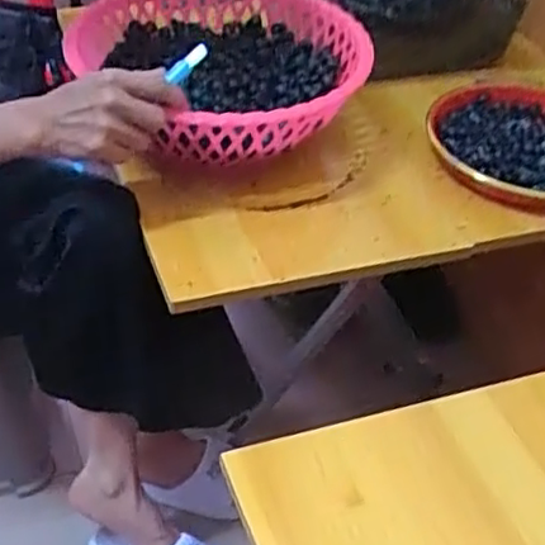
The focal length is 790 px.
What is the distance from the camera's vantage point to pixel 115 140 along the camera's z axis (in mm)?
675

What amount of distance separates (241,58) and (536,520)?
59.6 cm

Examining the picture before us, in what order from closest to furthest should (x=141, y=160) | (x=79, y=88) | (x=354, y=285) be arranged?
(x=79, y=88) → (x=141, y=160) → (x=354, y=285)

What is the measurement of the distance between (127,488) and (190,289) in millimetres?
319

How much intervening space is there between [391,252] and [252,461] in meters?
0.28

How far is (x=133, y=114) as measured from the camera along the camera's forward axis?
0.71 m

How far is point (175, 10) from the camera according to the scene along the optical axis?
94.6cm

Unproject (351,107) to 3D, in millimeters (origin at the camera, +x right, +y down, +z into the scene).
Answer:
(89, -187, 927)

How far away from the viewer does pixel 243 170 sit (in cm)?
84.4

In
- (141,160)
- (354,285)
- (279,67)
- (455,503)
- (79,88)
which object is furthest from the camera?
(354,285)

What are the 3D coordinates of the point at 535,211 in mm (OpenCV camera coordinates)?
(261, -60, 810)

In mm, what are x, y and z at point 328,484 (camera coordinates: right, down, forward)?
(40, 149, 548)

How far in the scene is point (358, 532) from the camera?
0.53 metres

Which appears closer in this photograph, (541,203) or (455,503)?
(455,503)

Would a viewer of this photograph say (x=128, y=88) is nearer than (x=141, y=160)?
Yes

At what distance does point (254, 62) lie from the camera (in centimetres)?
89.1

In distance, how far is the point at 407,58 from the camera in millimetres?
1065

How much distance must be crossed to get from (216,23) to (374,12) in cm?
19.0

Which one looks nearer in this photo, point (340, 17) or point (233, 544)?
point (340, 17)

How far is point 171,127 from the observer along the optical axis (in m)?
0.73

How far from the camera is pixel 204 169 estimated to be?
0.83 meters

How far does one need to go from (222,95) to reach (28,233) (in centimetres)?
24.9

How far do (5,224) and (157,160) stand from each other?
0.530ft
